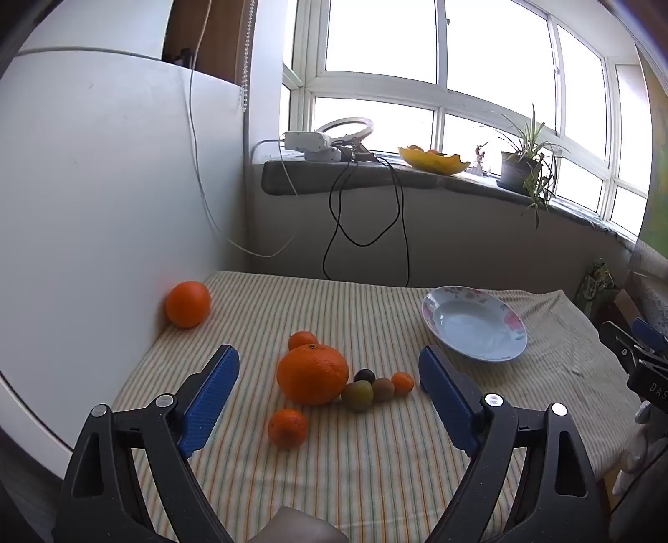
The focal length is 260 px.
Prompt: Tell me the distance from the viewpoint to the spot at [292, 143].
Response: 58.8 cm, roughly.

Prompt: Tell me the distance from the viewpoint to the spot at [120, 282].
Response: 23.2 cm, roughly.

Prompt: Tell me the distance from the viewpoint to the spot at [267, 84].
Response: 57.5 cm, roughly.

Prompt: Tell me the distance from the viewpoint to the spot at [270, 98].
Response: 61.9 cm, roughly.

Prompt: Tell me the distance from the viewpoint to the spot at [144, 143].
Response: 23.1 cm, roughly.

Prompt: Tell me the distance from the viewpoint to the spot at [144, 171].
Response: 24.6 cm, roughly.

